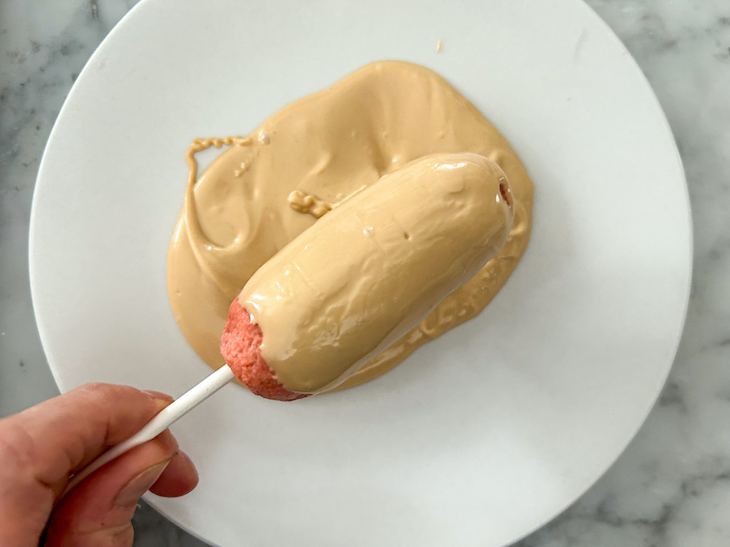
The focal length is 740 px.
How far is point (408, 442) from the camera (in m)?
0.272
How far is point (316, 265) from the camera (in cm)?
21.2
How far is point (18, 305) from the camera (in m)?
0.296
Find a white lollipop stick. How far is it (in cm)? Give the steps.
Pixel: (158, 422)
Opposite edges: (61, 496), (230, 370)
Apparent size = √((230 − 61)² + (496 − 370)²) = 211 px
Actual size ≈ 6.3 cm
Depth = focal length × actual size ÷ apparent size = 740 × 6.3 ÷ 211 = 22.1 cm
